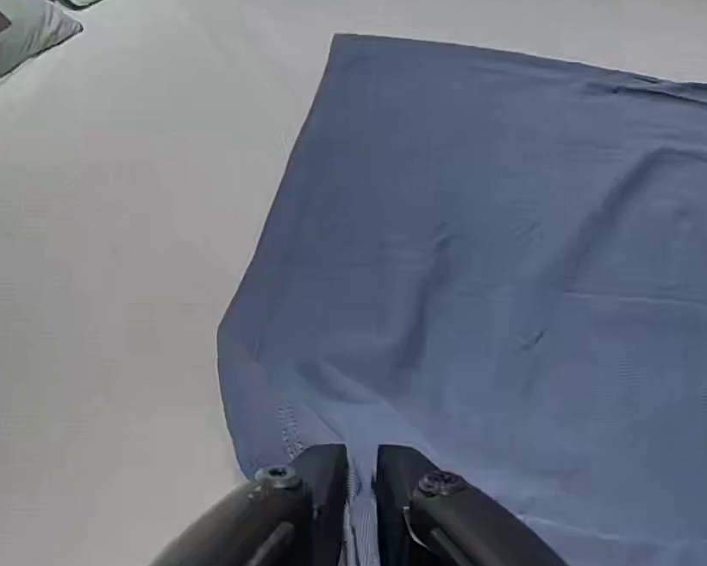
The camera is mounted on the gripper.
Okay, pixel (87, 53) versus pixel (699, 545): which one's closer to the camera?
=> pixel (699, 545)
Okay, pixel (15, 315) versus pixel (383, 59): which one's closer to the camera?
=> pixel (15, 315)
Okay, pixel (43, 554) versus pixel (554, 342): which one's closer to the camera?
=> pixel (43, 554)
Work out how far pixel (501, 62) is from the camera's viewpoint. Give it in mm. Number only.
=> 423
Could you work out the distance between pixel (501, 62) and pixel (383, 59) in mm? Number only.
=> 115
